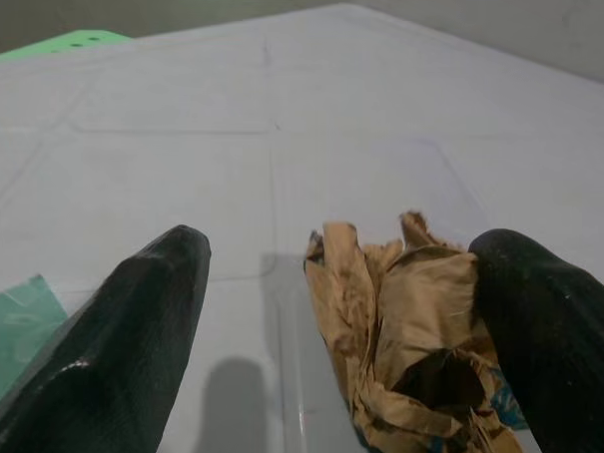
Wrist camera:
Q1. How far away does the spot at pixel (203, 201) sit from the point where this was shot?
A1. 19.0 centimeters.

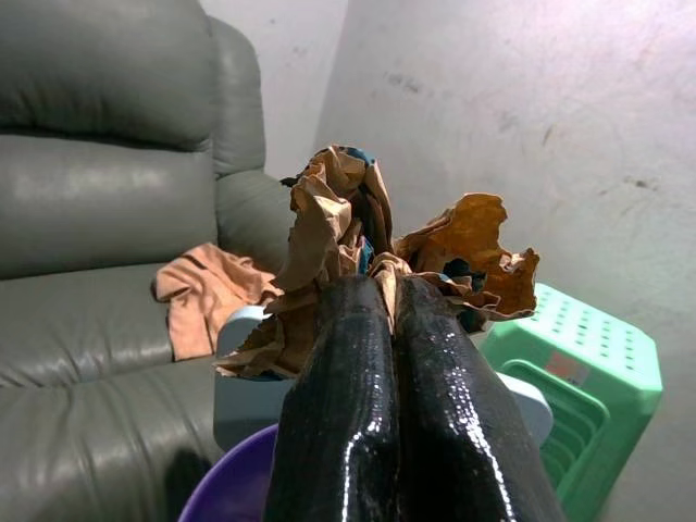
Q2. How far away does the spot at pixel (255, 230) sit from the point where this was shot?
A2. 94.1 centimeters.

